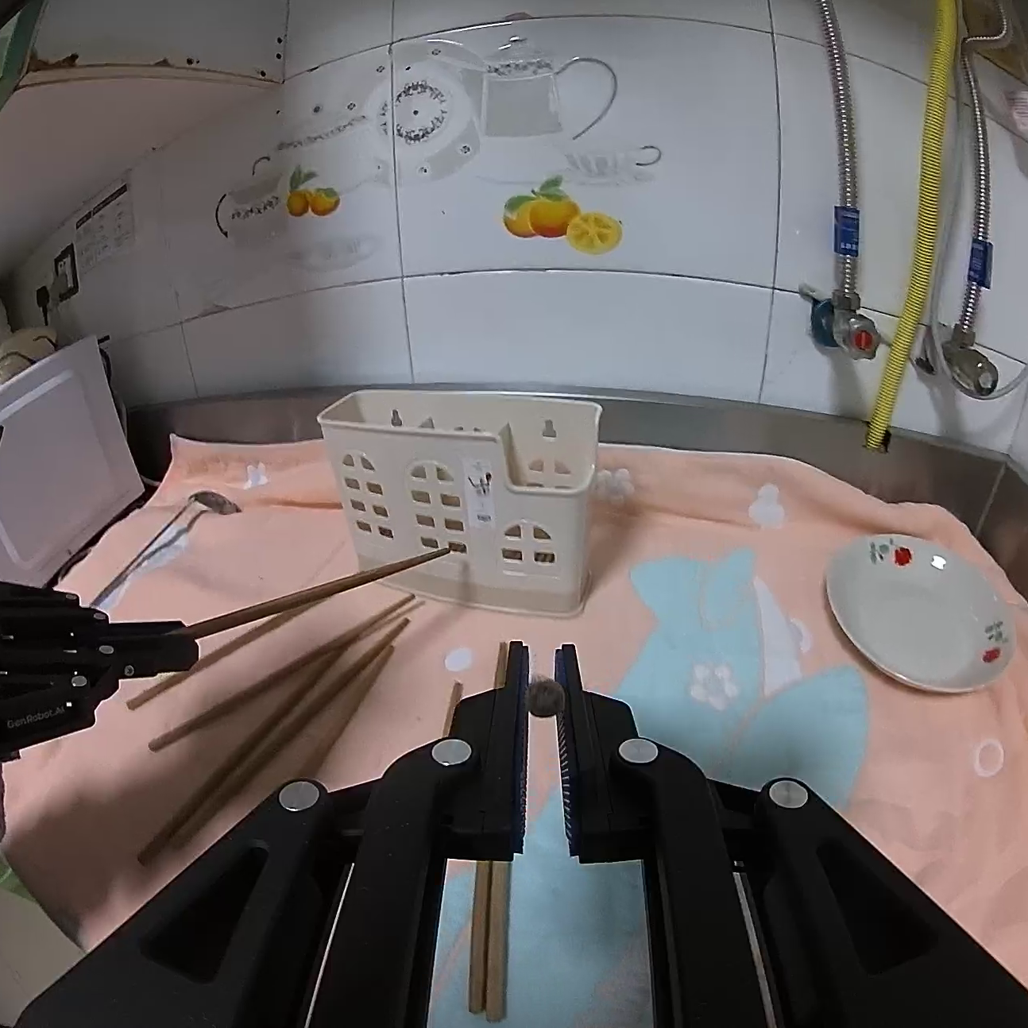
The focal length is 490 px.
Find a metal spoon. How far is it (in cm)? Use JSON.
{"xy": [211, 502], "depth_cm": 45.5}
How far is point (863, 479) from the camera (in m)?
0.39
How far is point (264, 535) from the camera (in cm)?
44.3
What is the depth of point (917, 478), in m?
0.37
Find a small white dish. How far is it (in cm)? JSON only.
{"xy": [913, 606], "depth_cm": 32.3}
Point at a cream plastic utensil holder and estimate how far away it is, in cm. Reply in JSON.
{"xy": [485, 477], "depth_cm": 29.8}
